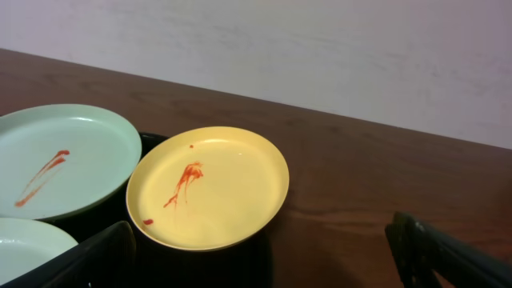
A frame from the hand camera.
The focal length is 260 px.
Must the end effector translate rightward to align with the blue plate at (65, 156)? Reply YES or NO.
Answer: NO
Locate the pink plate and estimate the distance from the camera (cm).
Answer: I can't find the pink plate in this picture.
